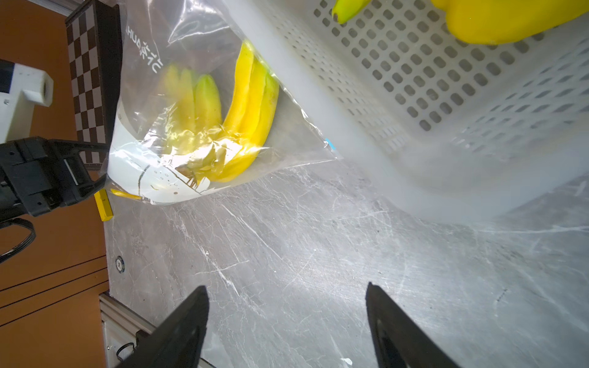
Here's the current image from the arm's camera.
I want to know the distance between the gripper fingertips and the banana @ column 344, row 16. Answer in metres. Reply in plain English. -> The banana @ column 344, row 16 lies roughly 0.195 metres from the fingertips.
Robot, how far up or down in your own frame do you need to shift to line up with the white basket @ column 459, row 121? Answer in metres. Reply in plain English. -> According to the wrist camera, the white basket sits relative to the claw's center line at 0.050 metres up.
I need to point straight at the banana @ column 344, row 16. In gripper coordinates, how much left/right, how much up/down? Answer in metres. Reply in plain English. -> The in-plane displacement from the gripper axis to the banana @ column 344, row 16 amounts to 0.044 metres to the right and 0.124 metres up.
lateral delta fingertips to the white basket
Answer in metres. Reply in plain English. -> The left/right displacement of the white basket relative to the tool tip is 0.145 metres to the right.
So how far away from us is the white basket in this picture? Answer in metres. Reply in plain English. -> Measured from the camera, the white basket is 0.177 metres away.
